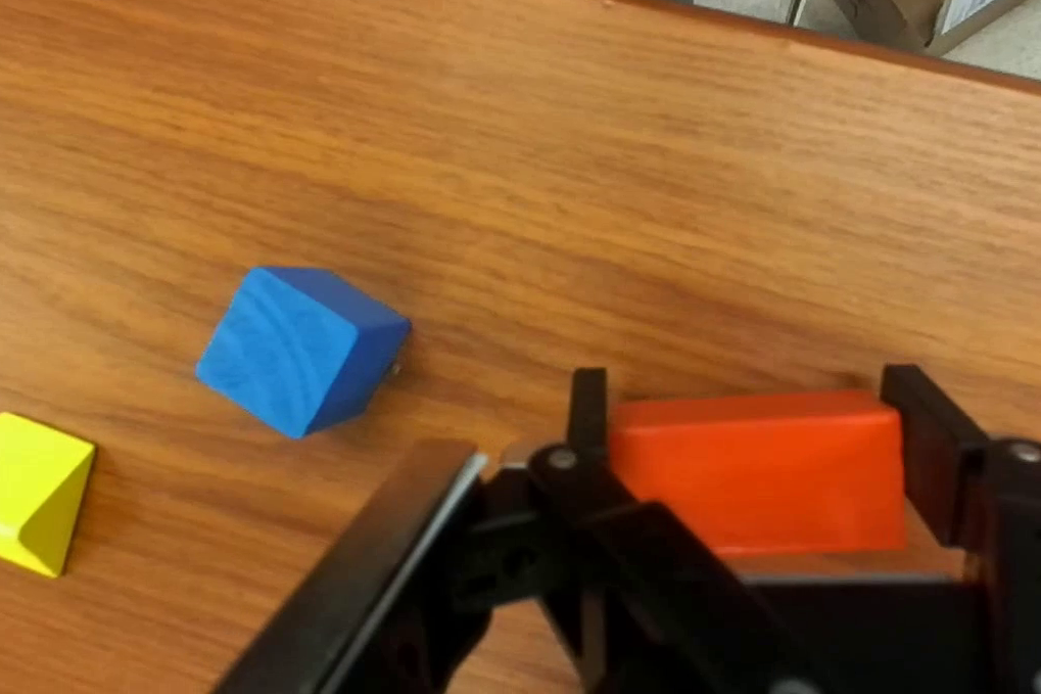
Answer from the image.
Measured side to side, is the blue cube at (296,360) larger than 3 cm? Write 1 for yes and 0 for no.
Answer:
1
Tell me how far into the scene the blue cube at (296,360) sits, measured from the camera. Give it in cm. Round it.
Answer:
17 cm.
